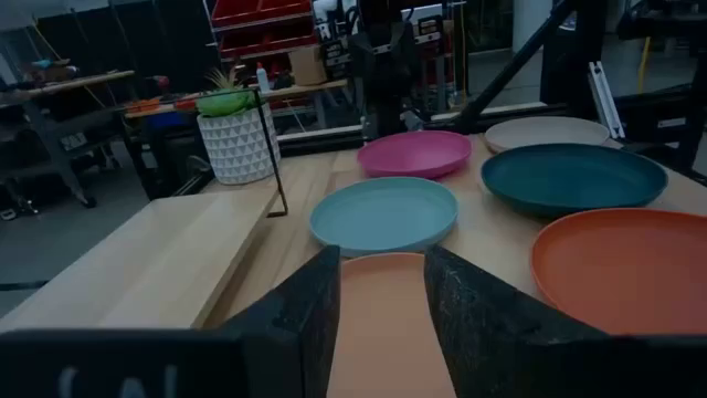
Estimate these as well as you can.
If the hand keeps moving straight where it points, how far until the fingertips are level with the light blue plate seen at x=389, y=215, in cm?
Roughly 32.8 cm.
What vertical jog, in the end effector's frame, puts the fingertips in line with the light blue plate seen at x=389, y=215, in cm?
11.6 cm down.
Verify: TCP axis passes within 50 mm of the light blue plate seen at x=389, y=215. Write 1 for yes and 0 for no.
0
